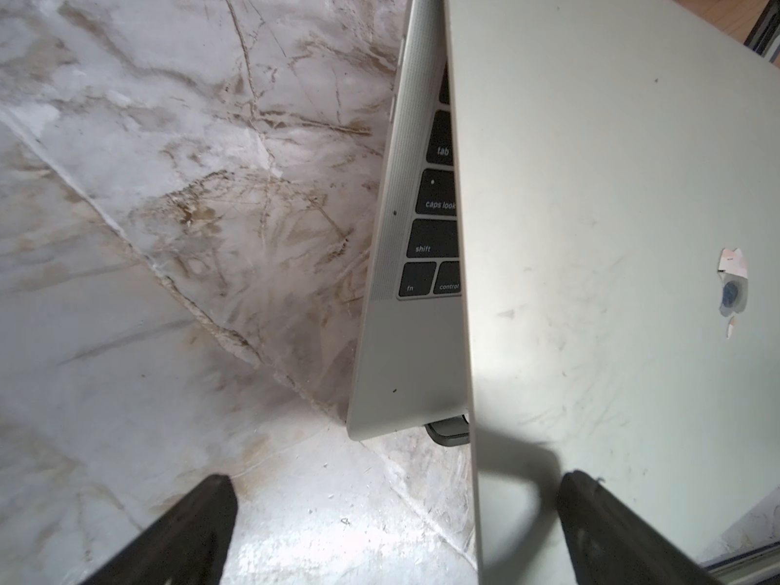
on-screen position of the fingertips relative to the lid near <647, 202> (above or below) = below
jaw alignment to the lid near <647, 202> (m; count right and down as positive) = [+0.087, -0.066]
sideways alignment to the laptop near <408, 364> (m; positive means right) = +0.005
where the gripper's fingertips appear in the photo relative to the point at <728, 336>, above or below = below
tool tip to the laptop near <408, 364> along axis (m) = 0.086
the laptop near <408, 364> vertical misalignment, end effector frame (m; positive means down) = +0.022
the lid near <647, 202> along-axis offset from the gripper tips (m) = 0.056
